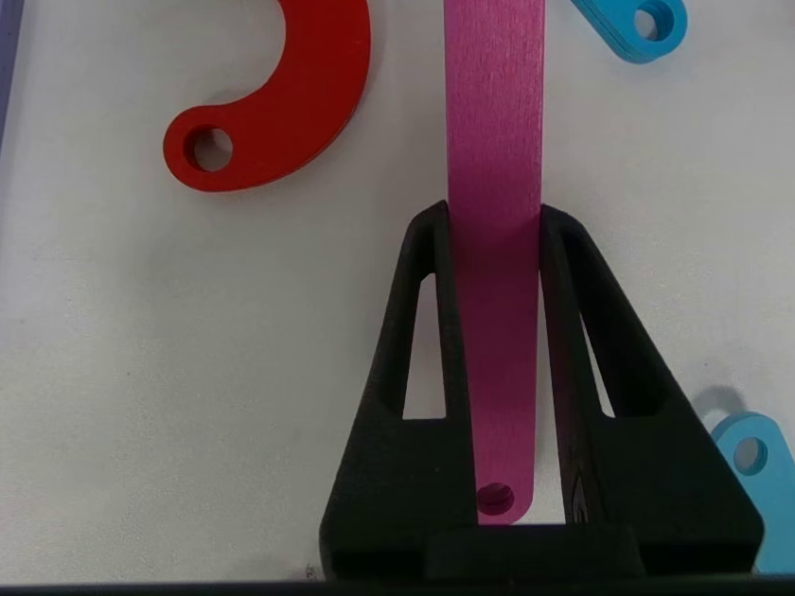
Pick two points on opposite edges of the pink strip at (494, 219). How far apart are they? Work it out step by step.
Physical size ≈ 1.7 cm
Edges: (450, 219), (539, 219)
Apparent size = 539 - 450 = 89 px
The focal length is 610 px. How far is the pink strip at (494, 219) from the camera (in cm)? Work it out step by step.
Depth = focal length · physical size / apparent size = 610 · 1.7 / 89 = 11.7 cm
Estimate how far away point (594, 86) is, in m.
0.150
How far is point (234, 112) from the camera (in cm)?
12.9
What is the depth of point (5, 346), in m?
0.128
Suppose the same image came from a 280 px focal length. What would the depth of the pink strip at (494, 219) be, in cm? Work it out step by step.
Depth = focal length · physical size / apparent size = 280 · 1.7 / 89 = 5.3 cm
